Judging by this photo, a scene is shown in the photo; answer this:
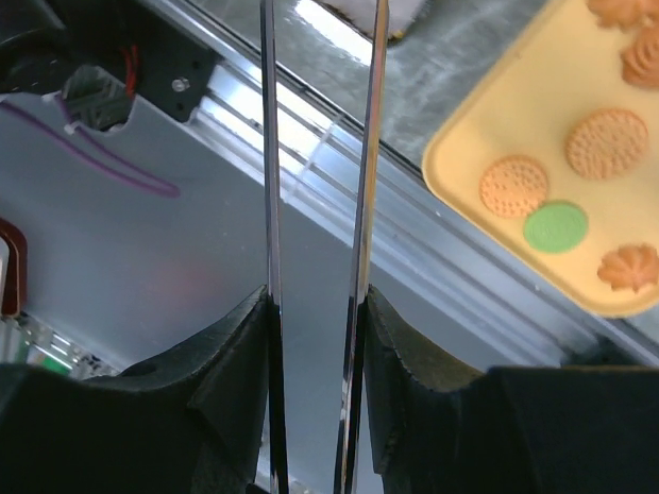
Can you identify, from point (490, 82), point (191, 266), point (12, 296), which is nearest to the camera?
point (490, 82)

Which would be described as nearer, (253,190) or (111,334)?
(253,190)

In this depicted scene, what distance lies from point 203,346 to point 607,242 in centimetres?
33.5

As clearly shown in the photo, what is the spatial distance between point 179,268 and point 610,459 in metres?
0.468

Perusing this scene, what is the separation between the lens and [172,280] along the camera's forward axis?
47.3 cm

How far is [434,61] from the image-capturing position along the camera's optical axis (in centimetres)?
28.9

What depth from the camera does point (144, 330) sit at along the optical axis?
0.540 meters

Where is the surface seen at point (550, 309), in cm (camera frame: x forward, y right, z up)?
(36.8, 19.6, -5.6)

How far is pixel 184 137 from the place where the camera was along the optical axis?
0.373 m

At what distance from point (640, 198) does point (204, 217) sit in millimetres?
367

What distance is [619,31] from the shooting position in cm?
25.0

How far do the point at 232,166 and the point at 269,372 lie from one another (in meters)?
0.278

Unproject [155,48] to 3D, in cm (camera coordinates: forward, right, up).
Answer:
(33.0, -13.8, 15.8)

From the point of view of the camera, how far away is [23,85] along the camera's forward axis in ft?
0.835

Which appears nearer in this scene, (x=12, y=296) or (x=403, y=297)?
(x=403, y=297)

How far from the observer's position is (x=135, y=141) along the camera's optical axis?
389 millimetres

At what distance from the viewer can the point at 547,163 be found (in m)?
0.301

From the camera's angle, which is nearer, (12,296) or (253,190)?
(253,190)

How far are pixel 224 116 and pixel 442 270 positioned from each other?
0.233m

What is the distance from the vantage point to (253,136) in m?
0.355

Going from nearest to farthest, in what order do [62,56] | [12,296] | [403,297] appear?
[62,56] < [403,297] < [12,296]

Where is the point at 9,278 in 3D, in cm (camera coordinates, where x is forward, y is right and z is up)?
(52.2, -40.1, -4.0)

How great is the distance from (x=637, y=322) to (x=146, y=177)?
1.524 feet
